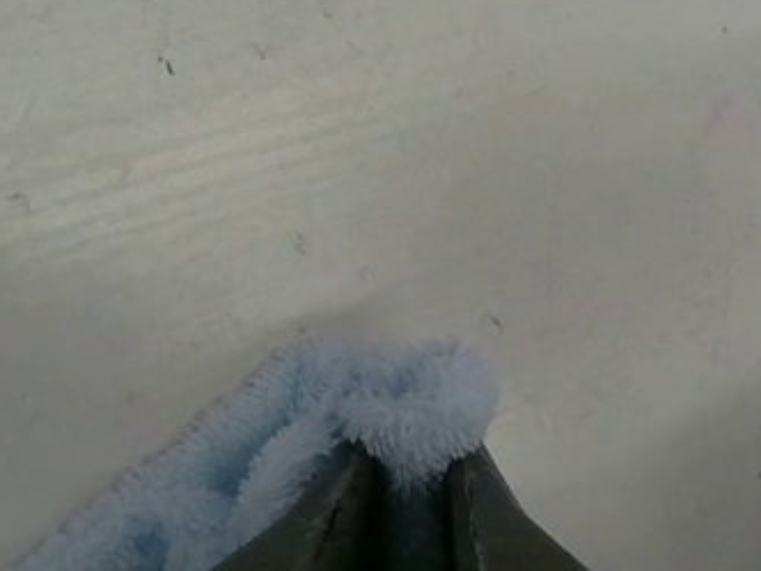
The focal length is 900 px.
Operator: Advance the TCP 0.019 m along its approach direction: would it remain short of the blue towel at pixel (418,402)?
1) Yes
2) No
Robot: 2) No
